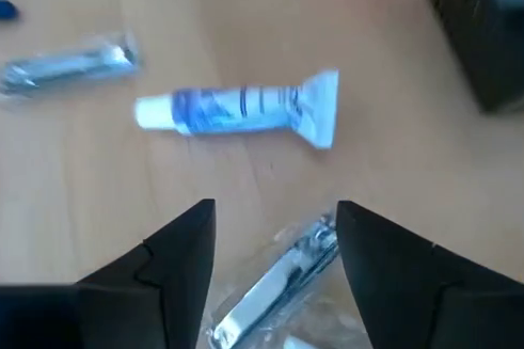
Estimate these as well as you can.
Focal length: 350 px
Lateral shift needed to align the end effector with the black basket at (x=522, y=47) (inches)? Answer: 3.6 right
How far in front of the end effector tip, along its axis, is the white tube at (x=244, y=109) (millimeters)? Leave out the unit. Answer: 61
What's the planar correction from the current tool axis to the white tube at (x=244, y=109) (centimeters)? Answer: 1.2 left, then 2.0 up
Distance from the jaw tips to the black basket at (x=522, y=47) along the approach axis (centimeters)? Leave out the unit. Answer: 3.8
